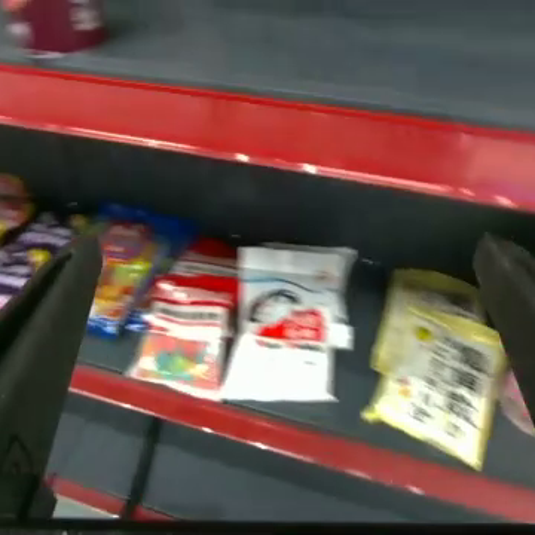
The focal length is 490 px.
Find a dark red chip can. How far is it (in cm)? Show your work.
Location: (57, 27)
Opposite edges: (9, 28), (104, 28)
Span in the image = 104 - 9 = 95 px
Actual span ≈ 6.3 cm
Distance = focal length · actual span / span in the image = 490 · 6.3 / 95 = 32.5 cm
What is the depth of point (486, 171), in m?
0.278
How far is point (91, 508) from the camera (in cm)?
93.9
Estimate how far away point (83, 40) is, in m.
0.345
